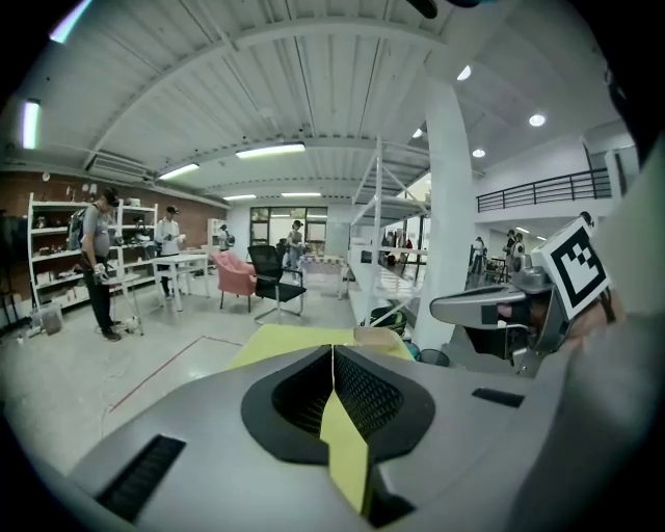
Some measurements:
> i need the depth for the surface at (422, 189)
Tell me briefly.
Its depth is about 4.44m.
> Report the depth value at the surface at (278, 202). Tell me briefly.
Looks like 5.03m.
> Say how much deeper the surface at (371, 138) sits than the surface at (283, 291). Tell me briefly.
My estimate is 0.35m.
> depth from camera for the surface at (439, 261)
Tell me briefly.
About 1.00m.
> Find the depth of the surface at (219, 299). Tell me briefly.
That's 2.43m.
